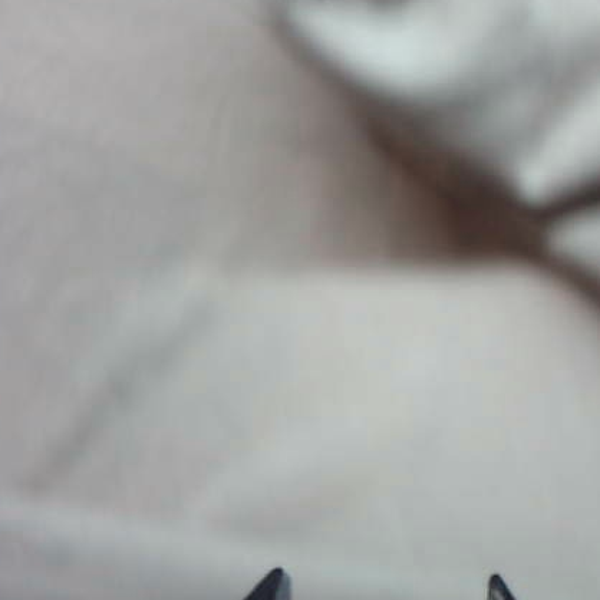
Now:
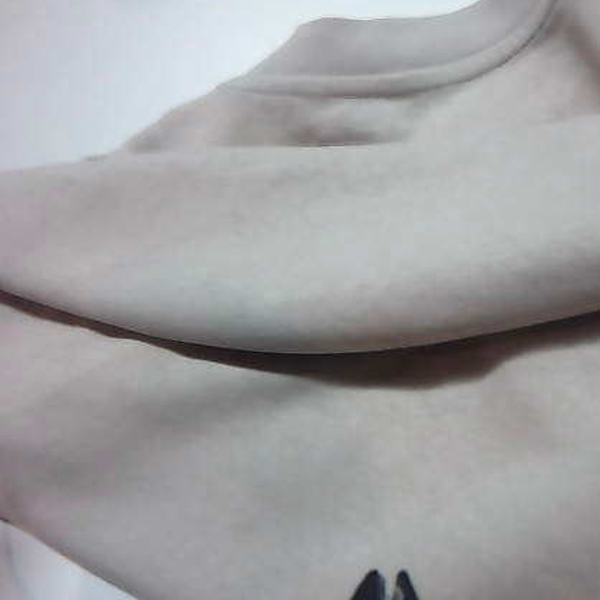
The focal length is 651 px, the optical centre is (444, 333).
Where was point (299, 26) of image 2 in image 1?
out of view
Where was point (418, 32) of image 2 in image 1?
out of view
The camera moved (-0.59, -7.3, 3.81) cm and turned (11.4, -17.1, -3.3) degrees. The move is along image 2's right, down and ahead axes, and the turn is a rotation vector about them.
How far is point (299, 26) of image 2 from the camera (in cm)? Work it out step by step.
Match in image 1: out of view, so can't triangulate
Depth ≈ 30.1 cm
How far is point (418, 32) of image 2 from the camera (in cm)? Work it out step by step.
Match in image 1: out of view, so can't triangulate
Depth ≈ 25.7 cm
